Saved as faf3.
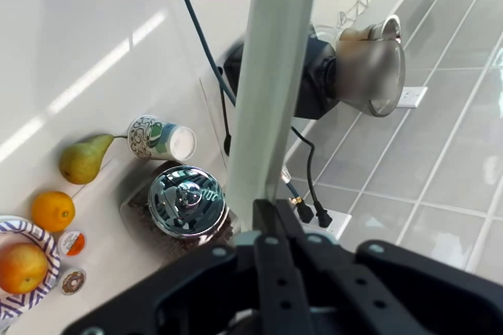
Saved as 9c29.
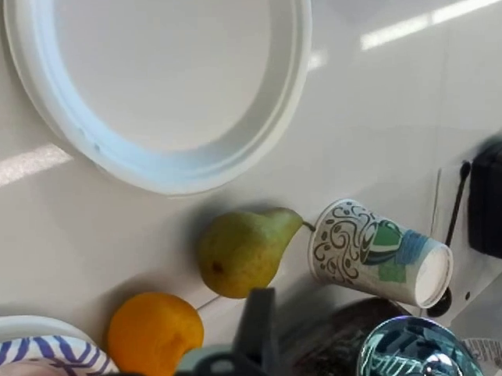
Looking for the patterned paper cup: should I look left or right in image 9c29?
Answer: right
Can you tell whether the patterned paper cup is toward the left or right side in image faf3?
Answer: left
